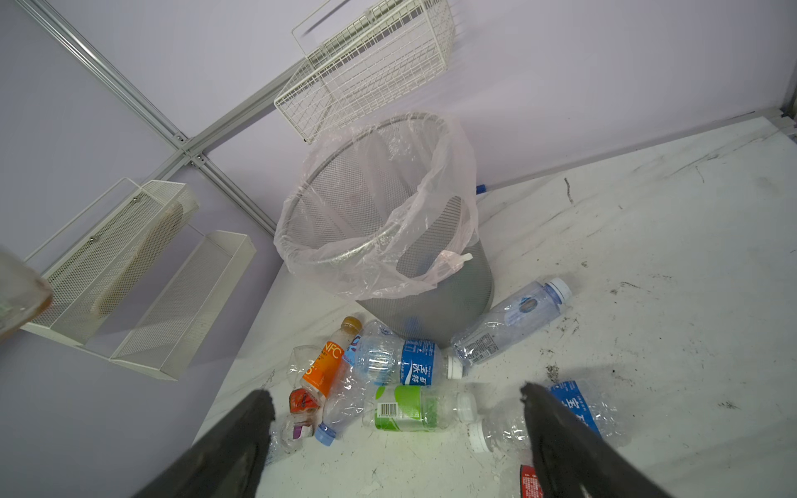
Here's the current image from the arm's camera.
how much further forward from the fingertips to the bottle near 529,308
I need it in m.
0.250 m.

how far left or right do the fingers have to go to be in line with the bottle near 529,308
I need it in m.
0.197 m to the right.

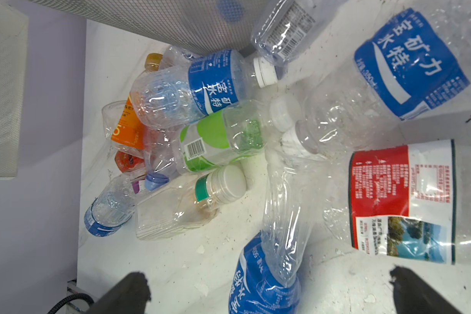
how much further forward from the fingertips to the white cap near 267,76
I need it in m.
0.218 m.

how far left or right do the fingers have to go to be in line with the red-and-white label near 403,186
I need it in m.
0.093 m to the right.

